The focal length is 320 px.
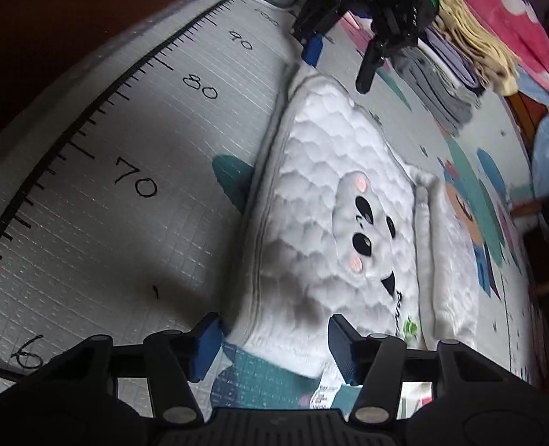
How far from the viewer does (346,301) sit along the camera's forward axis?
0.209 meters

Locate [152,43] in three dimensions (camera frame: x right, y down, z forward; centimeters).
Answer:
(-9.6, -14.4, 21.8)

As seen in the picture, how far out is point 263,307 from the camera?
0.156 m

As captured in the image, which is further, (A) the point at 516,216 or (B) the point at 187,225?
(A) the point at 516,216

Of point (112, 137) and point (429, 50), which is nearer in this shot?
point (112, 137)

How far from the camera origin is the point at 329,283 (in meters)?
0.206

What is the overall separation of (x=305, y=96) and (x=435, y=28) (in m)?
0.498

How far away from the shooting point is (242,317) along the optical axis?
148 millimetres

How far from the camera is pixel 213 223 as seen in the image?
191 millimetres

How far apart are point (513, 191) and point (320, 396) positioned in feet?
4.219

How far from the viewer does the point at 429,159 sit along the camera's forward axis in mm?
508

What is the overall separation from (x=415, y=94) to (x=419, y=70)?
0.192ft

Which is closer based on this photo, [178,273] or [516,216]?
[178,273]

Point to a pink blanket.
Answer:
[514,12]

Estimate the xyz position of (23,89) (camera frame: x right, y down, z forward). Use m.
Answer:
(-0.149, -0.082, 0.139)

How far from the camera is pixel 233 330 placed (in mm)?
145

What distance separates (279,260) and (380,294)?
103mm

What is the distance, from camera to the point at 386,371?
0.072 m
